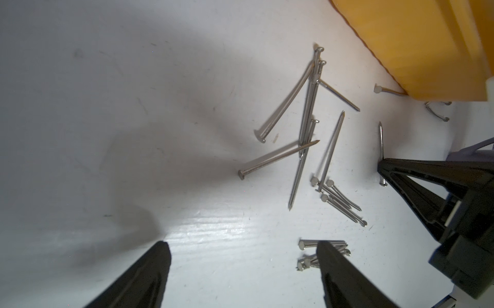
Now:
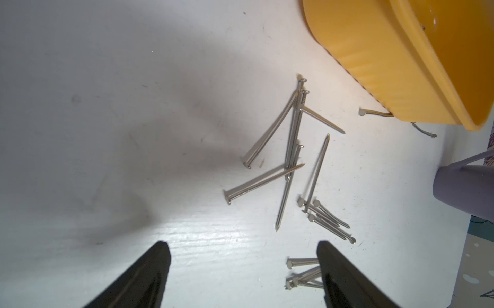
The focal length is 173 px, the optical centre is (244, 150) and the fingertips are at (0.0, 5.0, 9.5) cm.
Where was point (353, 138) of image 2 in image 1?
[367, 117]
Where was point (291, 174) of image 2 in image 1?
[305, 152]
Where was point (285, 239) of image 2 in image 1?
[298, 219]
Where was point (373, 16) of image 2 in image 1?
out of view
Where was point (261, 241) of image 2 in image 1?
[273, 221]
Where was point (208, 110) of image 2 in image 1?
[220, 77]
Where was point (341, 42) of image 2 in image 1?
[361, 8]
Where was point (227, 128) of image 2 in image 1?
[240, 98]
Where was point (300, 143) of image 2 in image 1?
[315, 118]
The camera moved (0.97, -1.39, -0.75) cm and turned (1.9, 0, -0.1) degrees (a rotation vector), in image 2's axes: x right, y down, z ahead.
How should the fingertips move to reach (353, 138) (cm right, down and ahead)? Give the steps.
Match in image 1: (367, 117)
Lens distortion: small, but non-square pixels can throw off triangulation
Depth by eye: about 18.9 cm
Right of the camera = (x - centre x) * depth / focal length = (353 - 244) * 18.9 / 173 = 11.9 cm
Down from the camera = (y - centre y) * depth / focal length = (138 - 150) * 18.9 / 173 = -1.3 cm
Offset = (right, down, depth) - fingertips = (11.9, -1.3, 18.9) - (0.0, 5.0, 9.5) = (11.9, -6.3, 9.4) cm
If I closed now, would that point be between the fingertips? no
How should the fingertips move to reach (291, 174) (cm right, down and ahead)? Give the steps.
Match in image 1: (305, 152)
Lens distortion: small
Corrected for the turn = (305, 152) rotated by (-1.9, 0, 0.1) degrees = (305, 158)
Shift in y = 158 - 174 = -16 px
Pixels from centre = 158 - 150 = 8 px
Depth = (focal length * move down - pixels from centre * move ahead) / shift = (173 * (-1.39) - 8 * (-0.75)) / (-16) = (-240.47 - (-6)) / (-16) = -234.47 / (-16) = 14.7 cm
Right of the camera = (x - centre x) * depth / focal length = (291 - 244) * 14.7 / 173 = 4.0 cm
Down from the camera = (y - centre y) * depth / focal length = (174 - 150) * 14.7 / 173 = 2.0 cm
Offset = (right, down, depth) - fingertips = (4.0, 2.0, 14.7) - (0.0, 5.0, 9.5) = (4.0, -3.0, 5.2) cm
If I closed now, would that point be between the fingertips? no
